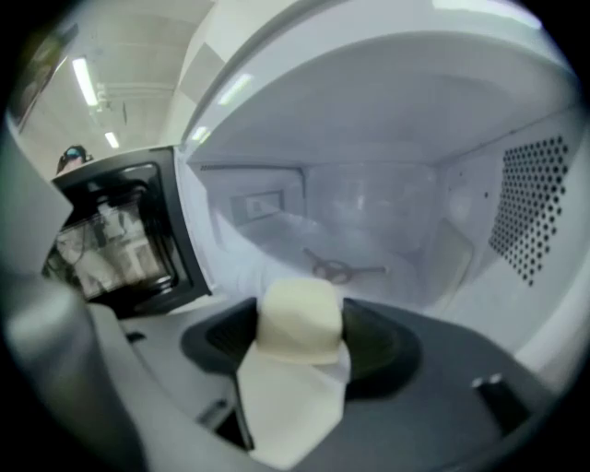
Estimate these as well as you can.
* **far object point x=286, y=347 vs the open microwave at x=406, y=213:** The open microwave at x=406, y=213
* **point x=305, y=305 depth from viewpoint:** 0.081 meters
* **range to point x=251, y=152:** 0.170 meters
* **straight-line distance point x=384, y=176 to the open microwave at x=406, y=213:** 0.081 meters
* **camera proximity point x=384, y=176 vs point x=191, y=190:** Point x=191, y=190
